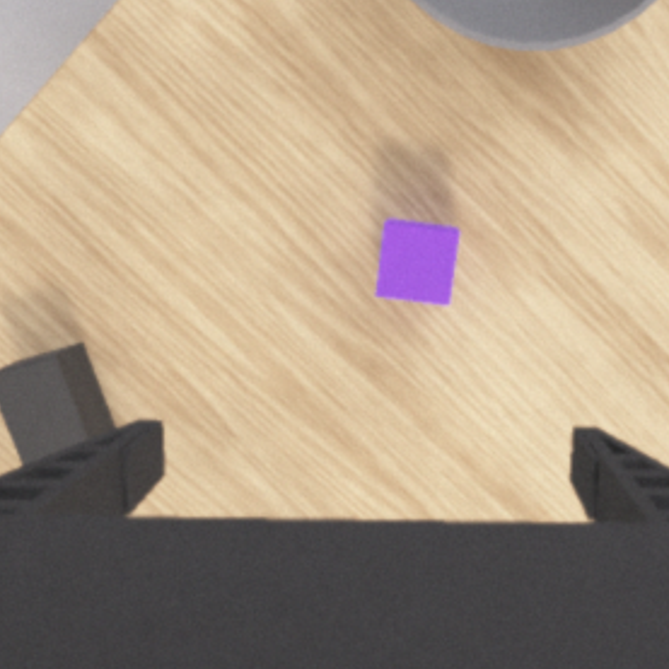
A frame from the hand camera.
How far is the block at pixel x=51, y=402 from me, looking through this camera, in centimetres?

Approximately 33.0 centimeters.

The cube at pixel x=416, y=262 vs the spot at x=324, y=404: is the first one nearer the camera?

Yes.

Judge whether the spot at x=522, y=225 lies more than 60 centimeters away from the camera.

No.

